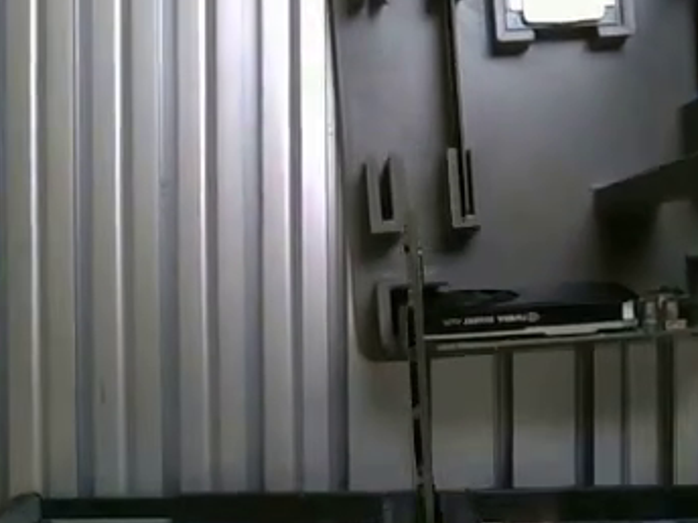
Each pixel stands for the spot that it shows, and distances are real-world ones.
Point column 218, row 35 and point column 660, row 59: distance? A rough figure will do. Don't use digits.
Eight inches.

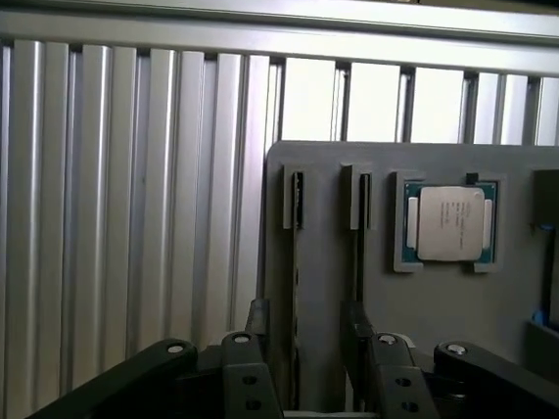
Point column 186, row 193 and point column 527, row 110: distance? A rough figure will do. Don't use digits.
Nine inches.

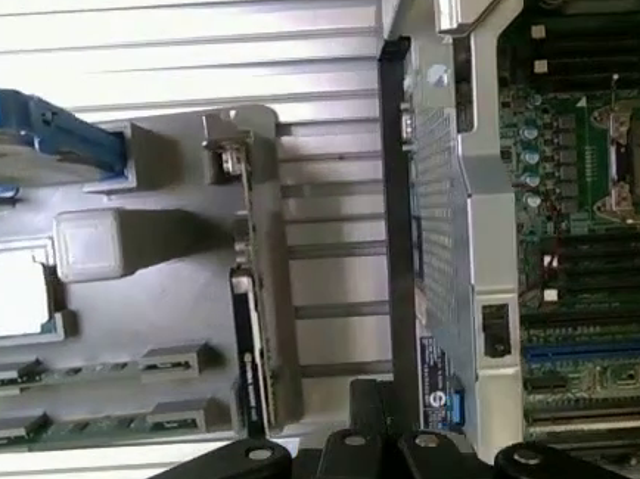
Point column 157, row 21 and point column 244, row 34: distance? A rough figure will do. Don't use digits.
Two inches.

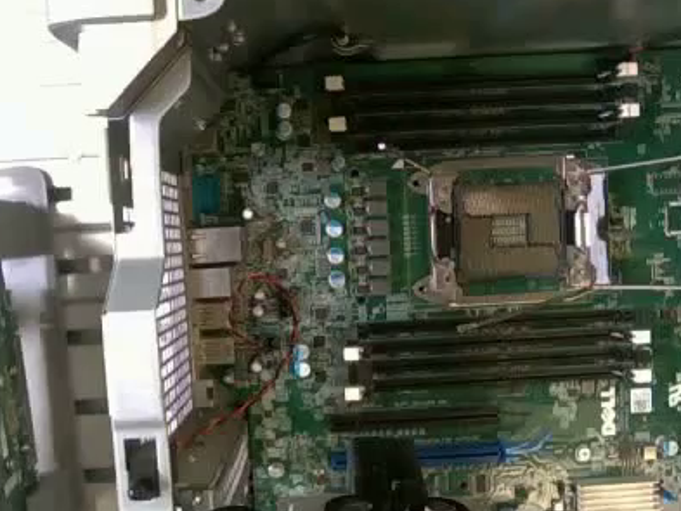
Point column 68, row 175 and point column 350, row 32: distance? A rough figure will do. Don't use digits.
Seven inches.

